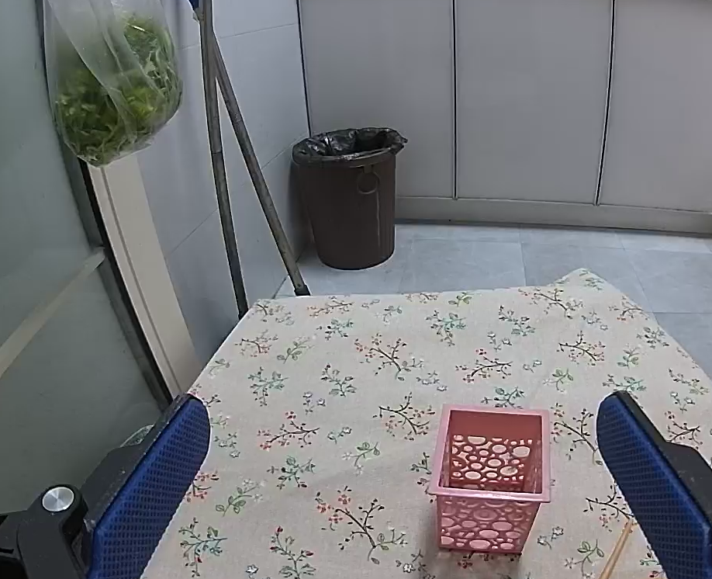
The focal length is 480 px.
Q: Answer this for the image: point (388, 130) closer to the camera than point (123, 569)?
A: no
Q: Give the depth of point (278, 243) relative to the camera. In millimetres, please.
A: about 765 millimetres
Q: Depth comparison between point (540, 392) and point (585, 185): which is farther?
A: point (585, 185)
